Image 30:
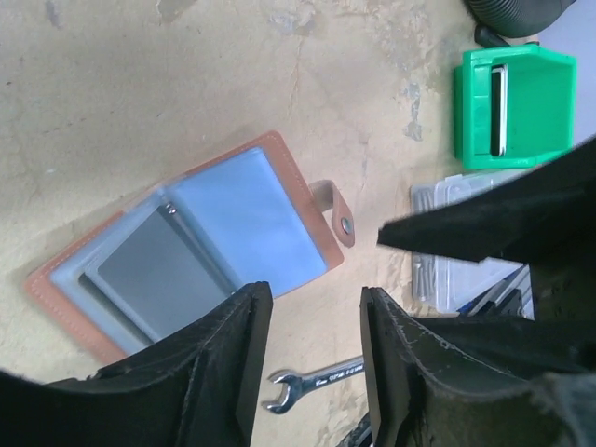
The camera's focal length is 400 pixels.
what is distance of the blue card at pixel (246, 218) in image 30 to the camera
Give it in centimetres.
around 26.2 centimeters

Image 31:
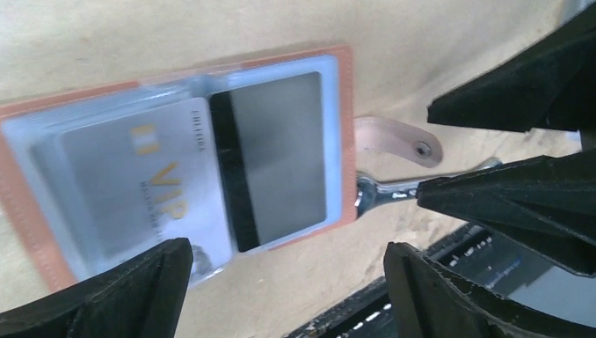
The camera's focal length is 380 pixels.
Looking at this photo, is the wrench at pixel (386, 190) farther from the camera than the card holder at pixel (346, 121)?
yes

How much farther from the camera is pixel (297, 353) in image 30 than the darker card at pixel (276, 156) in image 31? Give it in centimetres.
14.3 centimeters

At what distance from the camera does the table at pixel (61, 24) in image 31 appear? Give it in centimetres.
around 13.3 centimeters

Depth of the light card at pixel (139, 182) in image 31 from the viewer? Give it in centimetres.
around 14.8 centimeters

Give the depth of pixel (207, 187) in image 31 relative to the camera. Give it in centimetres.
around 16.8 centimeters

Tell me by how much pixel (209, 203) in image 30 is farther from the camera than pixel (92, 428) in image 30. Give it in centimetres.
around 19.9 centimeters

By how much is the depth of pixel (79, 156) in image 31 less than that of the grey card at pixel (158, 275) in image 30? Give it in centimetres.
9.7 centimeters

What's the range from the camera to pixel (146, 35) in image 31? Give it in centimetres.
around 14.8 centimeters

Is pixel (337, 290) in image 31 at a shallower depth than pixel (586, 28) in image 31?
no

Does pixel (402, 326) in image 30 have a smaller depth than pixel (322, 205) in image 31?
yes

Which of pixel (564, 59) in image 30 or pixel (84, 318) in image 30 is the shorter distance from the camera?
pixel (84, 318) in image 30

